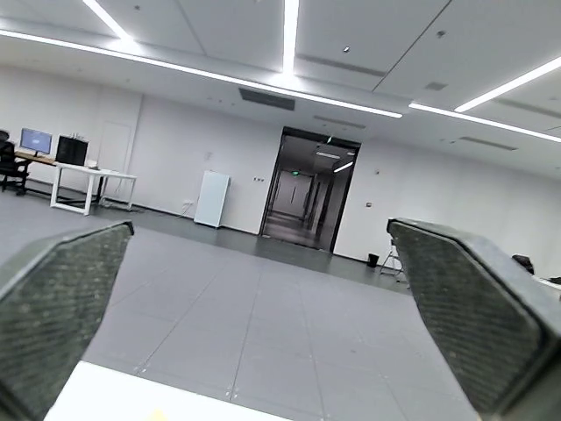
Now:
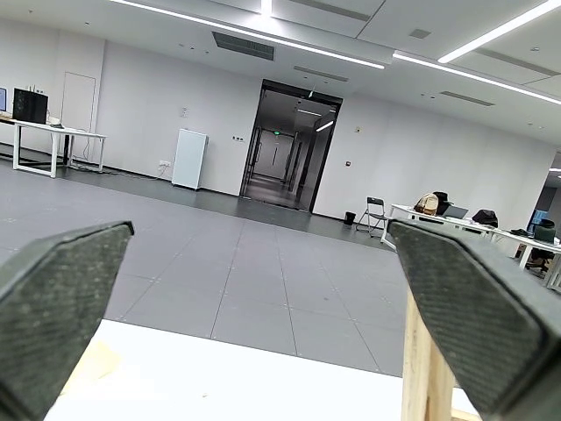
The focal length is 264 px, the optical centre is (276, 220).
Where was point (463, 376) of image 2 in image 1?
on the gripper
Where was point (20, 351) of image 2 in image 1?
on the gripper
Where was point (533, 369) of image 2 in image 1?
on the gripper
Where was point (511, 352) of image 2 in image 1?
on the gripper
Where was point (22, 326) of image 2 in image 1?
on the gripper
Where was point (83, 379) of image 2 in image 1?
out of view
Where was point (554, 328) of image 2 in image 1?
on the gripper
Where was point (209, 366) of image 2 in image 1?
out of view
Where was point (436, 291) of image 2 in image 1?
on the gripper
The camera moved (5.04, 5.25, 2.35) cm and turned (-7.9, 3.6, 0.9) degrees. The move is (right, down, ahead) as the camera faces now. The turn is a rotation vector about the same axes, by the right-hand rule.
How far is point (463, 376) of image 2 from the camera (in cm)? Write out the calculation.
Same point in image 1: it moves with the camera, so can't triangulate
Depth by eye ≈ 7.2 cm
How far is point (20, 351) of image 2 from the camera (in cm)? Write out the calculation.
Same point in image 1: it moves with the camera, so can't triangulate
Depth by eye ≈ 6.2 cm
